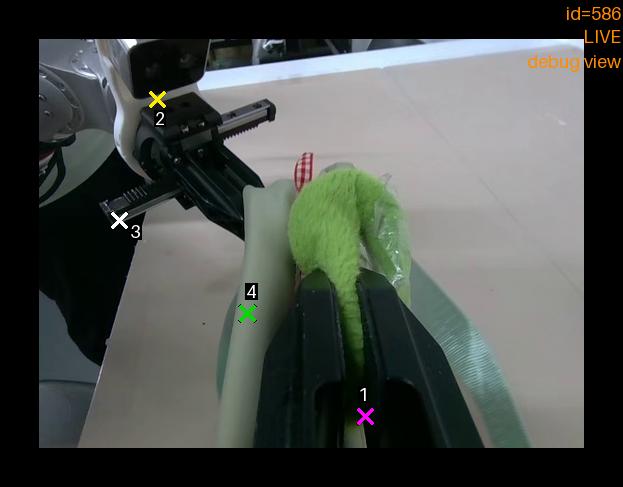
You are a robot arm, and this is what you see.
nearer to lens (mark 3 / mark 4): mark 4
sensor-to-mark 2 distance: 18.5 cm
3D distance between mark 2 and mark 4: 14.9 cm
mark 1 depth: 6.7 cm
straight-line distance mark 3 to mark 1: 16.6 cm
